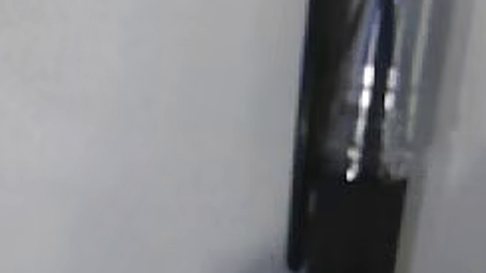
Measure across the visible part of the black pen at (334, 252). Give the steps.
Physical size: about 1.3 cm
Endpoints: (290, 247), (394, 259)
Size in the image = sqrt((394 - 290)^2 + (259 - 247)^2) = 105 px
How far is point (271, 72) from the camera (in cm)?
11.1
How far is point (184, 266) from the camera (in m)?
0.118
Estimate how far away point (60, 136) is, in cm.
11.5
